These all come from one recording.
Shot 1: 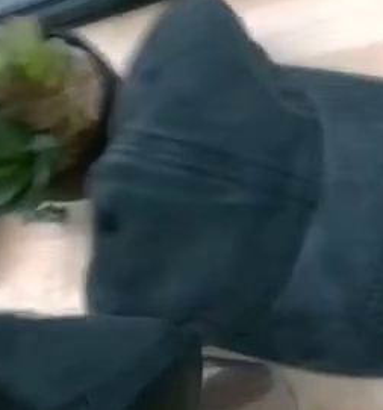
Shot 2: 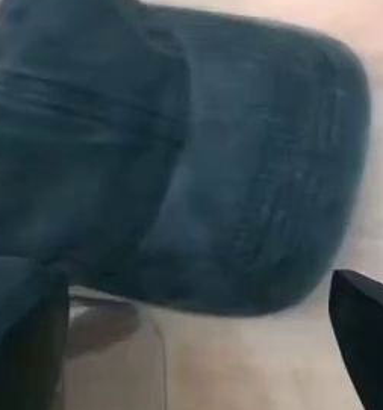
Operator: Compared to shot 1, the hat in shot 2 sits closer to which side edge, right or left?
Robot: left
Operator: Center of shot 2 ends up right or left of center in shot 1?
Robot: right
